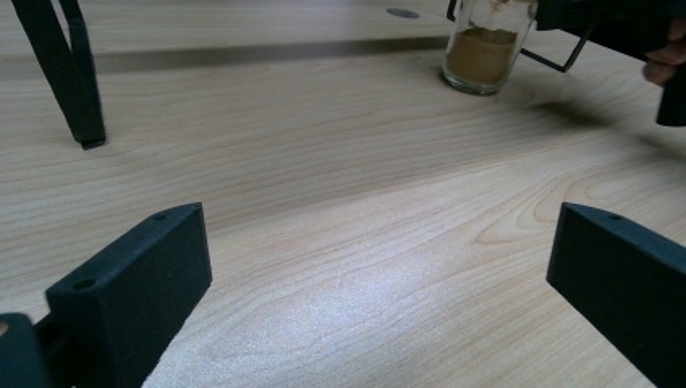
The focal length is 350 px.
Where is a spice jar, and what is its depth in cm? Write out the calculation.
Pixel: (494, 20)
Opposite edges: (453, 35), (518, 50)
Size in the image = √((518 − 453)² + (50 − 35)²) = 67 px
True size ≈ 4.4 cm
Depth = focal length × true size / size in the image = 350 × 4.4 / 67 = 23.0 cm
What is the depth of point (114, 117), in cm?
17.0
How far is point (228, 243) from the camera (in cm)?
12.1
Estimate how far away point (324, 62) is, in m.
0.261
